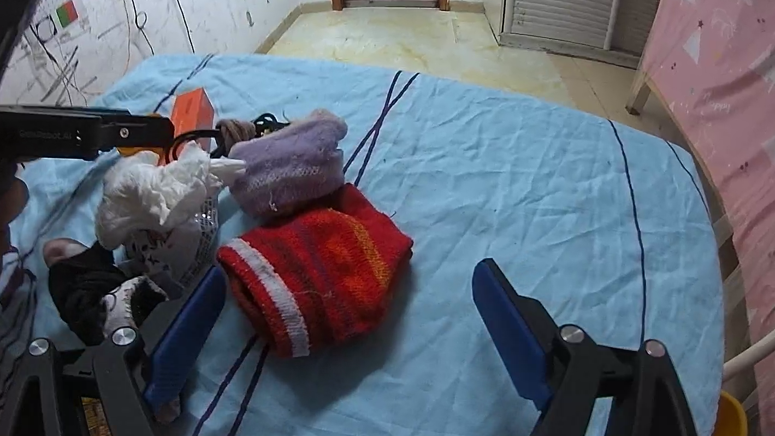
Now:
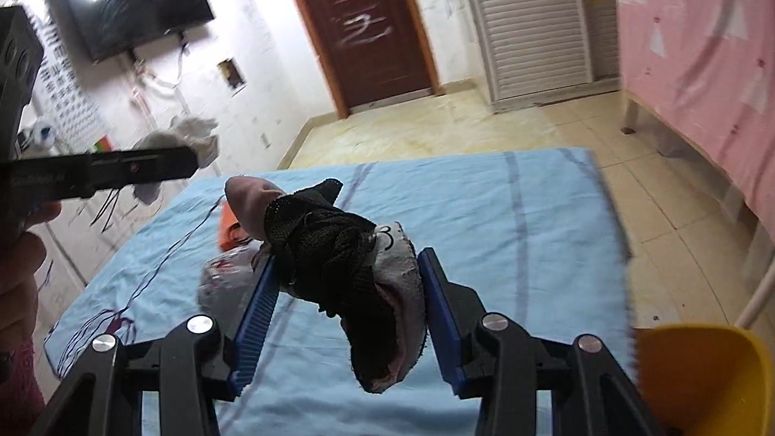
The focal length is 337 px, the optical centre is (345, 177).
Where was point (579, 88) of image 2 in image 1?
[594, 50]
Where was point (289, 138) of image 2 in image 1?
[276, 20]
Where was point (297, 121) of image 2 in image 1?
[288, 3]
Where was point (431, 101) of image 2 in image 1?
[434, 14]
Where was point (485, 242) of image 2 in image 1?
[601, 267]
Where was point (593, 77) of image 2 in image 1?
[610, 45]
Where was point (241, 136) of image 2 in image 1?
[225, 11]
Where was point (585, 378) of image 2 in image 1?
on the gripper
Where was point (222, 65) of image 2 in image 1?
out of view
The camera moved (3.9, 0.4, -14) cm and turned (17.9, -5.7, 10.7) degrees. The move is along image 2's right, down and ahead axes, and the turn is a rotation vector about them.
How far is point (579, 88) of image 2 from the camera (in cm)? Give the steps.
Match in image 1: (594, 50)
Lens distortion: too large to triangulate
Depth by eye ≈ 177.0 cm
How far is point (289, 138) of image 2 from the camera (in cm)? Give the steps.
Match in image 1: (276, 20)
Lens distortion: too large to triangulate
Depth by eye ≈ 251.1 cm
